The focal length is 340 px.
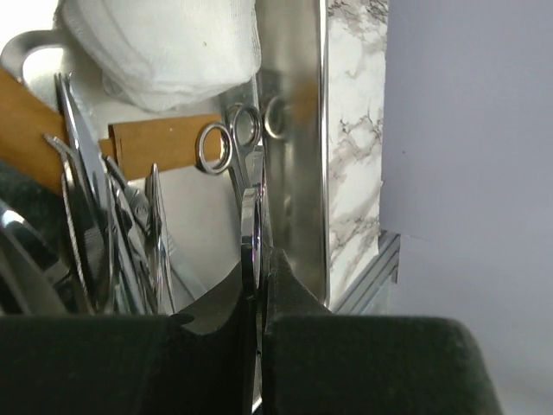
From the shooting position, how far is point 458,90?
337mm

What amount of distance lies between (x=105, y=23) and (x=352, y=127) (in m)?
0.232

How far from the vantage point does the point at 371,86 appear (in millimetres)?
319

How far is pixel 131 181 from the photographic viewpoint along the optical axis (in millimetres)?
150

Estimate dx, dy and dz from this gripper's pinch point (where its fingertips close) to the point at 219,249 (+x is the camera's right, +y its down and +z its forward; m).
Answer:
(-0.029, 0.004, 0.058)

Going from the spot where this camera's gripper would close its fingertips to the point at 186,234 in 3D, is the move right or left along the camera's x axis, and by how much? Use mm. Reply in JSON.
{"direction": "left", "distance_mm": 43}

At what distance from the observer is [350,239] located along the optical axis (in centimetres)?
36.7

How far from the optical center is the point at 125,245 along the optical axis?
0.503 ft

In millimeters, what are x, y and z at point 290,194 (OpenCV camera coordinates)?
(7, -12, 225)

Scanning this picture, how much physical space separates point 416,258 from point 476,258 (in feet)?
0.253

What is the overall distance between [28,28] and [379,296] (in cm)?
48.1

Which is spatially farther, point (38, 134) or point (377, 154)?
point (377, 154)

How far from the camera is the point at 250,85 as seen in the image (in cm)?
18.9

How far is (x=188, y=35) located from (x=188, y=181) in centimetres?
7.0

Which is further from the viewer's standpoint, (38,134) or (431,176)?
(431,176)

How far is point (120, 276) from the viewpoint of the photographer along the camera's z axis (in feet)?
0.511

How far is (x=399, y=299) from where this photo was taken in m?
0.533

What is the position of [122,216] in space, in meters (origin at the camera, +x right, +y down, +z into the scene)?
(-0.069, 0.002, 0.148)

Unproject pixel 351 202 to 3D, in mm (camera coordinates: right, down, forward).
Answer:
(73, -10, 346)

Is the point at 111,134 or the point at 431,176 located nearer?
the point at 111,134

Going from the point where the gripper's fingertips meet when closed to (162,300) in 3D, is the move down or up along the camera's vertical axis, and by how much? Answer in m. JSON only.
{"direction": "down", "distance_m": 0.028}

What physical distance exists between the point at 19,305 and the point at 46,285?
0.010 meters

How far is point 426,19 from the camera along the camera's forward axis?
1.061 feet

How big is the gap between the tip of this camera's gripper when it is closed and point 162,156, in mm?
65

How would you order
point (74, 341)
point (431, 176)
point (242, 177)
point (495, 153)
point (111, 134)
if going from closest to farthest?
1. point (74, 341)
2. point (111, 134)
3. point (242, 177)
4. point (495, 153)
5. point (431, 176)

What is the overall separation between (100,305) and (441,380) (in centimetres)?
15.4

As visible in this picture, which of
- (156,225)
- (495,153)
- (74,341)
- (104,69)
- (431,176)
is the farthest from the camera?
(431,176)
